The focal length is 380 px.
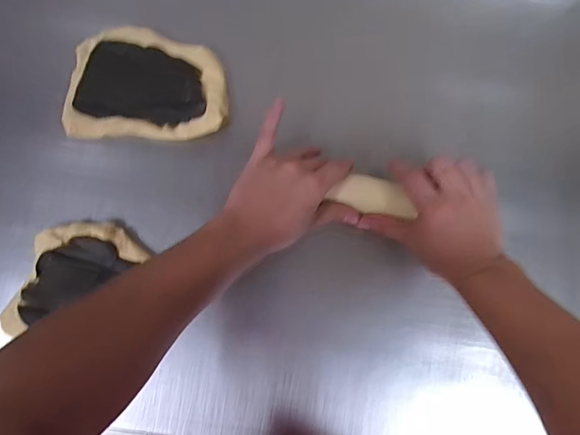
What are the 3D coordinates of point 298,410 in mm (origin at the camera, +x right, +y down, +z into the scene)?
(9, 225, 439)

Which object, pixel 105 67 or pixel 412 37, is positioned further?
pixel 412 37

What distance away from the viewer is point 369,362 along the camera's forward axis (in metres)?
0.456

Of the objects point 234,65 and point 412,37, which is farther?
point 412,37

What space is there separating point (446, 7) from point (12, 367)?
60.5 cm

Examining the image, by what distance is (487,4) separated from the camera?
515 millimetres

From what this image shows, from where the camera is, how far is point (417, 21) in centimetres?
52.3

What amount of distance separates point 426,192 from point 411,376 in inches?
8.72

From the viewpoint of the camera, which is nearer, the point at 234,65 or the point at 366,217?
the point at 366,217

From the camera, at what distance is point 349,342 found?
18.01 inches

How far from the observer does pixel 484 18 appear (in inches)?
20.59

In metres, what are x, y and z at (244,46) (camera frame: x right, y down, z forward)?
(-0.060, -0.220, 0.482)

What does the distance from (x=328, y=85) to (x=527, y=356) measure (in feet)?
1.184

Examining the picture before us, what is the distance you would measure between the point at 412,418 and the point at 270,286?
22.4cm

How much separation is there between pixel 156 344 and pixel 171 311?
0.028m

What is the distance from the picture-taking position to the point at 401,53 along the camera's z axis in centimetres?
52.2

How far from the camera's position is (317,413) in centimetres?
44.0

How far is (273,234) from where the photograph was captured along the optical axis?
367 millimetres

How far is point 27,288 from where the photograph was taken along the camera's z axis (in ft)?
1.337

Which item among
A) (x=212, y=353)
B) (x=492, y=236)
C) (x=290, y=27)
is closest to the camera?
(x=492, y=236)

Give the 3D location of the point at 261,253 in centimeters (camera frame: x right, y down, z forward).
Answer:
(-2.9, 3.4, 36.3)

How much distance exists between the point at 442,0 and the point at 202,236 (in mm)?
451

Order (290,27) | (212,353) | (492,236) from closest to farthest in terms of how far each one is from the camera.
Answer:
(492,236)
(212,353)
(290,27)
